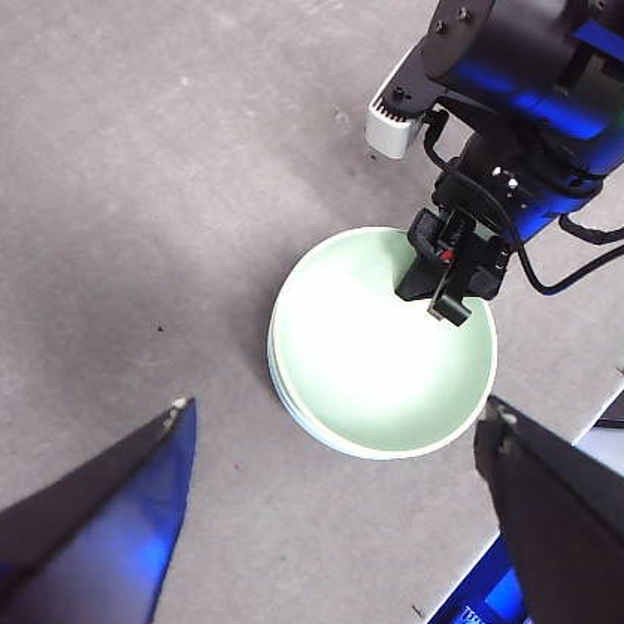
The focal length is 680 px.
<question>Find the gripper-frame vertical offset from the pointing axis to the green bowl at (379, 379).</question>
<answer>The gripper should go 14.5 centimetres down.</answer>
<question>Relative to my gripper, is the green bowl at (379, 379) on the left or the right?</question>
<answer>right</answer>
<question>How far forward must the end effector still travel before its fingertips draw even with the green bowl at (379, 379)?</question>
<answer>28.5 centimetres or so.</answer>
